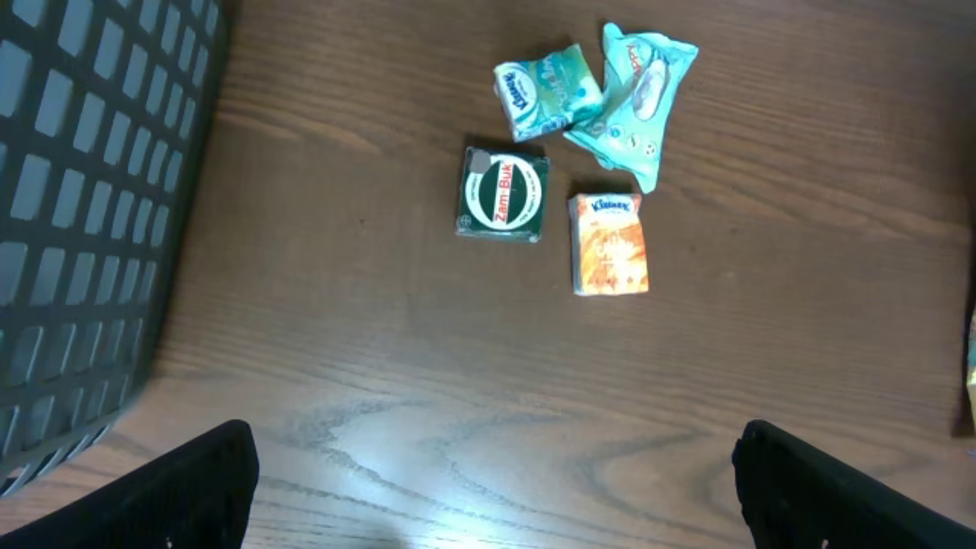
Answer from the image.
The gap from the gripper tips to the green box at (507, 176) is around 11 inches.
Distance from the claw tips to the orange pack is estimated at 11 inches.
